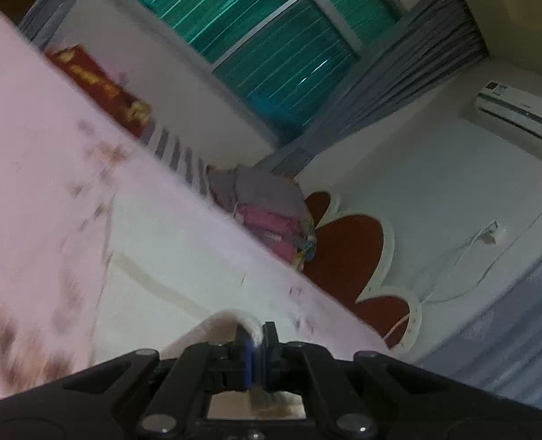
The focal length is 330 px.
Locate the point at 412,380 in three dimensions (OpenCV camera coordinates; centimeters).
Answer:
(3.9, 4.3, 7.7)

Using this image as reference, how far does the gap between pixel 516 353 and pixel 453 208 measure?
85.3cm

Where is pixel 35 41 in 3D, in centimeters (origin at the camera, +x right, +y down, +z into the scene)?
(-124.9, -101.3, 125.9)

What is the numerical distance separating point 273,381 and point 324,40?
7.544ft

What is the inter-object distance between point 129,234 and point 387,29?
2.366 meters

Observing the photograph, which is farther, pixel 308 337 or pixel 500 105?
pixel 500 105

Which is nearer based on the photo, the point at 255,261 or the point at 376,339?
the point at 255,261

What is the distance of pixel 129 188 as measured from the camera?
1.544 feet

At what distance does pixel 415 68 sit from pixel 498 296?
5.316 feet

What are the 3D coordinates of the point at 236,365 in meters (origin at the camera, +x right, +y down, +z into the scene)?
(-0.011, 0.048, 0.101)

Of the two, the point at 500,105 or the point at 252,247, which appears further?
the point at 500,105

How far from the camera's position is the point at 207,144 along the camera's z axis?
2.054m

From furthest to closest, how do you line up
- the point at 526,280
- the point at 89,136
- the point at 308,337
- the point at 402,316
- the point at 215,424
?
the point at 402,316, the point at 526,280, the point at 308,337, the point at 89,136, the point at 215,424

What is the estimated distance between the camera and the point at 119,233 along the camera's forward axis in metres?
0.377

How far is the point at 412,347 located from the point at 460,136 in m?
1.326

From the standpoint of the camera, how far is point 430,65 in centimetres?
197.4

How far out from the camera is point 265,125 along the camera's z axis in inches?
83.46

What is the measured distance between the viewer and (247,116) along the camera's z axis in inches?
80.82

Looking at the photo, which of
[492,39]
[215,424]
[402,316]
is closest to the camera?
[215,424]

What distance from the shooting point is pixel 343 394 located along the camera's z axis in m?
0.069

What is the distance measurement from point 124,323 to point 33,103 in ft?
1.200

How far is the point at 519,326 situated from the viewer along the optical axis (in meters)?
0.952

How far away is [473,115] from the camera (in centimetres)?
179.8
